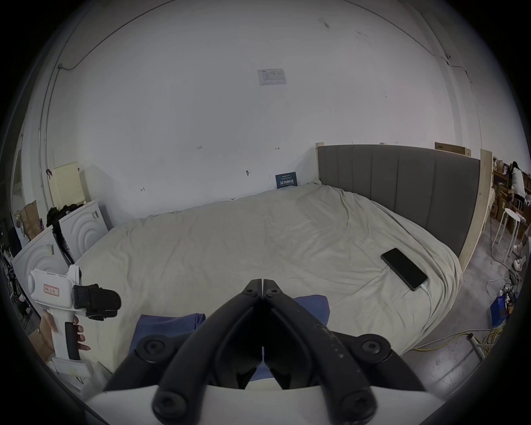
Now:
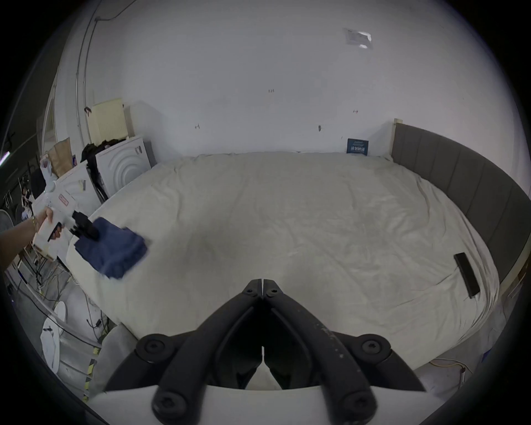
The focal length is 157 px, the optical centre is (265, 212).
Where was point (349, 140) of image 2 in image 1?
[277, 176]
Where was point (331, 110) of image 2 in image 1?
[254, 153]
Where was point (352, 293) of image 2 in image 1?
hidden
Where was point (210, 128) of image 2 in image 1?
[153, 190]
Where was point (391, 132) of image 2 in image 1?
[315, 156]
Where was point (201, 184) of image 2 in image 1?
[146, 246]
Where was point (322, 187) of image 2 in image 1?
[240, 231]
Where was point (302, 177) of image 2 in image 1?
[226, 225]
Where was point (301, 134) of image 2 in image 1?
[232, 182]
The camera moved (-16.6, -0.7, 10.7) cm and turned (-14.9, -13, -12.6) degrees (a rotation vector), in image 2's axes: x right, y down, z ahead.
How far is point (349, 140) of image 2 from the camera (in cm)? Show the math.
In image 1: (277, 176)
Lens distortion: too large to triangulate
Depth ≈ 99.1 cm
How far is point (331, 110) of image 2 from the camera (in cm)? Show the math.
In image 1: (254, 153)
Lens distortion: too large to triangulate
Depth ≈ 89.5 cm
